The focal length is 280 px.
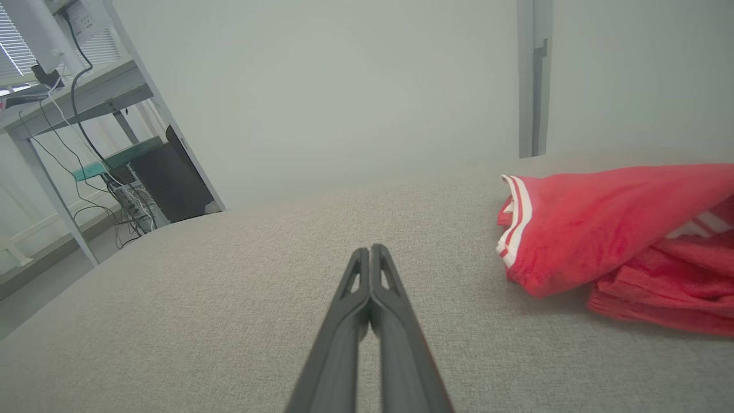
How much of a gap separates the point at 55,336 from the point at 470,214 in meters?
0.568

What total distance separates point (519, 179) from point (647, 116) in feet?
2.058

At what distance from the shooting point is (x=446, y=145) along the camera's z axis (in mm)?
747

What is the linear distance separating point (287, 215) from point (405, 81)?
0.459 meters

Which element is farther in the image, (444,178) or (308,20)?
(308,20)

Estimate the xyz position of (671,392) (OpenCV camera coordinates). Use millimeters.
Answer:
(176, 94, 152)

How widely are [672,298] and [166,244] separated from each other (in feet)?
2.158

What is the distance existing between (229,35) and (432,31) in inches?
19.56

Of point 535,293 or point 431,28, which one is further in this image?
point 431,28

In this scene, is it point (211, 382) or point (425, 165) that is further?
point (425, 165)

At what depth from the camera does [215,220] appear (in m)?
0.551

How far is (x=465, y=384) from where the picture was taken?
187mm

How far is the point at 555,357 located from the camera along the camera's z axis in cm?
18.4

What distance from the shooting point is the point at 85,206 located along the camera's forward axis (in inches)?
73.87

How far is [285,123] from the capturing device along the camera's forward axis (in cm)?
79.4

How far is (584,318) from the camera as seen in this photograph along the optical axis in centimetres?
19.9

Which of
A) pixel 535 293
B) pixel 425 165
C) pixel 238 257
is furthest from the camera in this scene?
pixel 425 165

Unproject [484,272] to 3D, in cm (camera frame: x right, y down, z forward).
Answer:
(10.5, 3.8, 25.0)

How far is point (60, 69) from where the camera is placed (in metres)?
0.907

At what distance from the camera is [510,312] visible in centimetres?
21.5

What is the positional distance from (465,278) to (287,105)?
709 millimetres

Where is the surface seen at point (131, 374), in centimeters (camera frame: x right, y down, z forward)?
(-23.4, 14.4, 27.2)

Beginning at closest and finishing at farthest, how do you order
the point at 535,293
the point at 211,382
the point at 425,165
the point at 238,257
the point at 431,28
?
the point at 535,293 < the point at 211,382 < the point at 238,257 < the point at 431,28 < the point at 425,165
